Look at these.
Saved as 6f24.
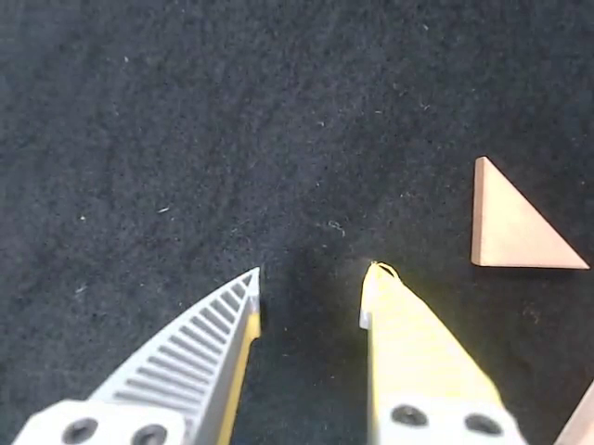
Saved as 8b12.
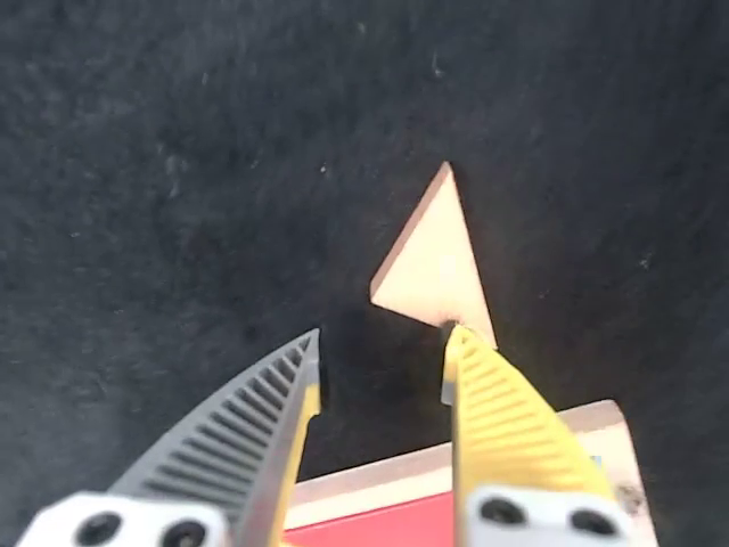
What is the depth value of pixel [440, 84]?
Around 10.2 centimeters
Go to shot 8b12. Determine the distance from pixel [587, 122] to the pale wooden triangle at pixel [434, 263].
Around 4.2 centimeters
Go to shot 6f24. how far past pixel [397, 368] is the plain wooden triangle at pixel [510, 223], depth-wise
Around 4.9 centimeters
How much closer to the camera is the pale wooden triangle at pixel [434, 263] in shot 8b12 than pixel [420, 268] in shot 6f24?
2.2 centimeters
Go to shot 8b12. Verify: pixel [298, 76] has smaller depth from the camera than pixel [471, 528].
Nope
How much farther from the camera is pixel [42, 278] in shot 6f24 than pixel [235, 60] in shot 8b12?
4.2 centimeters
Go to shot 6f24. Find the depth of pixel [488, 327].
Around 14.1 centimeters
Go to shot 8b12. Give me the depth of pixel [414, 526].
Around 16.3 centimeters
